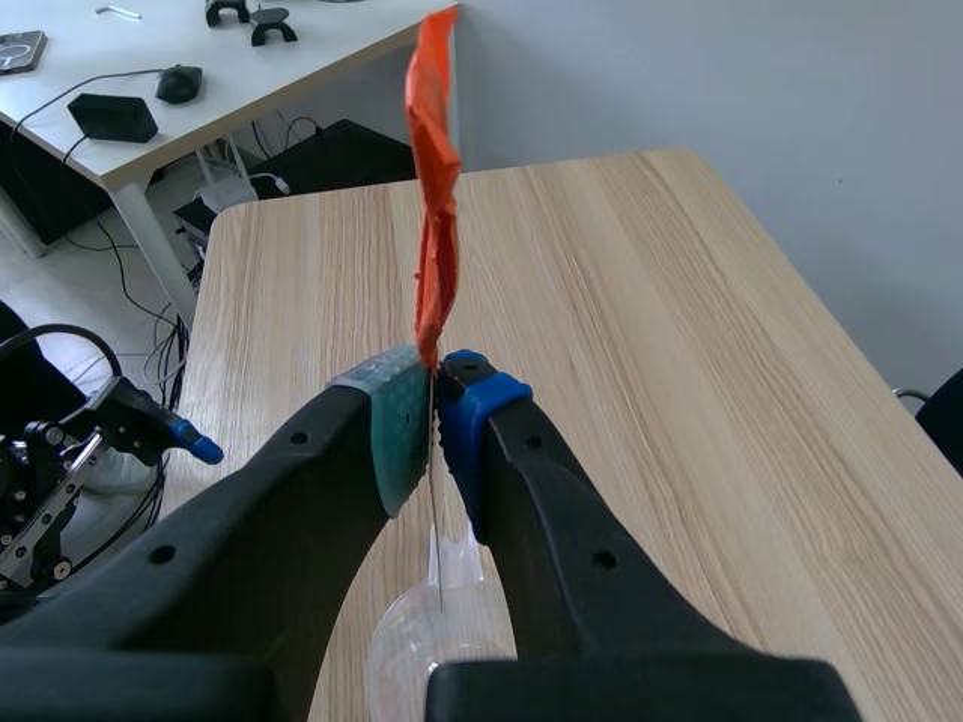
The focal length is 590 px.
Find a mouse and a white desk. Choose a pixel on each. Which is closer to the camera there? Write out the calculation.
Mouse: at (178, 83), depth: about 89.2 cm
White desk: at (303, 62), depth: about 99.3 cm
Depths: 89.2 < 99.3
Closer to the camera: mouse
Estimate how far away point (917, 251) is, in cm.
92.5
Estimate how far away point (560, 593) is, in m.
0.063
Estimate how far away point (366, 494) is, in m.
0.101
